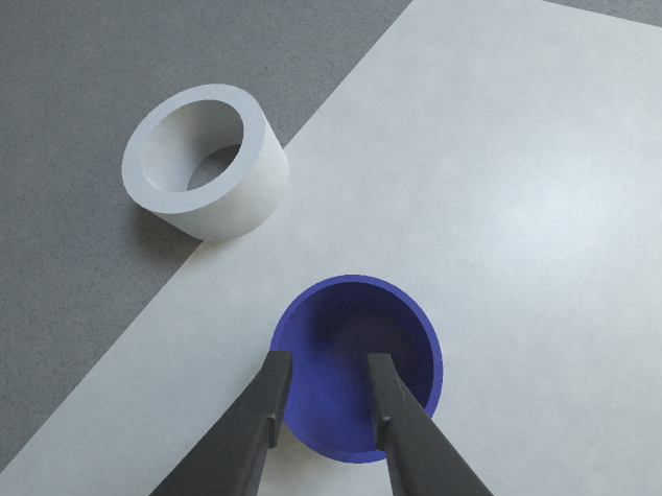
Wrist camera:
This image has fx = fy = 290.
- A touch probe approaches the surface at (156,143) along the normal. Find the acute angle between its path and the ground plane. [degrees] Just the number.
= 0
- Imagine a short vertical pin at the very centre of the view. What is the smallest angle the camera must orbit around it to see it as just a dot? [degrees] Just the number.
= 23
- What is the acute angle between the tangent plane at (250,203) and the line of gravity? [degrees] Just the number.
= 0
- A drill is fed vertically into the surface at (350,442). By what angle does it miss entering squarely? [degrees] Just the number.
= 89
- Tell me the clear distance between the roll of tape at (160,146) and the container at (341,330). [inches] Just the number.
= 3.4
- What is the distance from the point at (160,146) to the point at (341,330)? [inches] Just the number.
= 7.4
